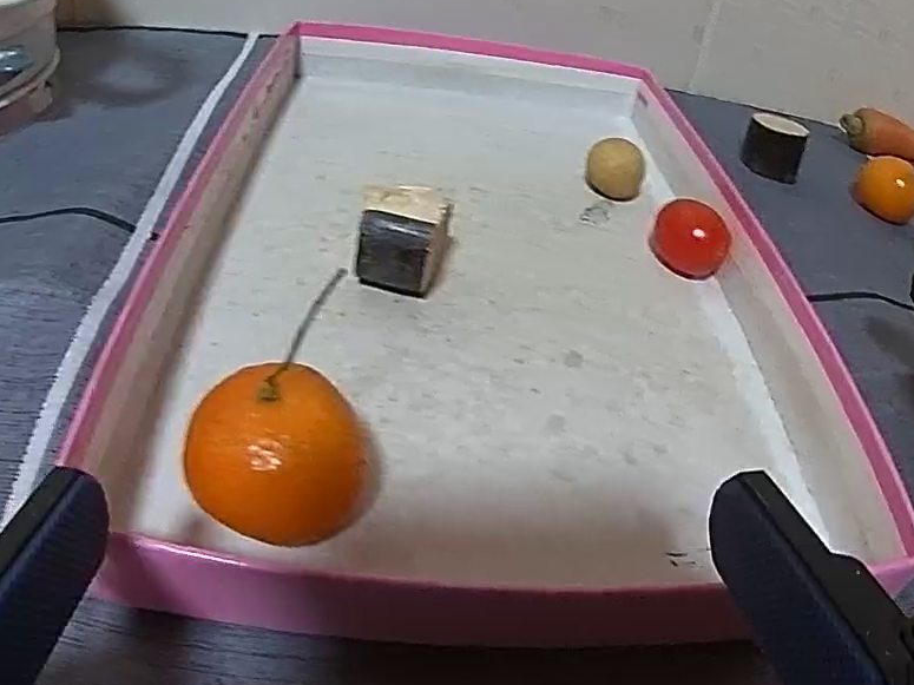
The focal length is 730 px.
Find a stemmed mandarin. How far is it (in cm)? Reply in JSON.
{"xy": [276, 453], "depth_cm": 13.5}
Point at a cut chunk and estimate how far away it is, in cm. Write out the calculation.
Position in the image: (406, 235)
Edges: (395, 292), (411, 186)
Span in pixels = √((411 − 395)² + (292 − 186)²) = 107 px
Physical span ≈ 3.3 cm
Distance = focal length × physical span ÷ span in pixels = 730 × 3.3 ÷ 107 = 22.5 cm
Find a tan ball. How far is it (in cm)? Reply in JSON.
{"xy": [616, 166], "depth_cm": 28.5}
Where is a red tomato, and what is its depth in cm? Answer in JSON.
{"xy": [692, 237], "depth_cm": 24.5}
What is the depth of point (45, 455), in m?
0.16
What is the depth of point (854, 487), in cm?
15.4
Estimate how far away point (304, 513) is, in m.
0.14
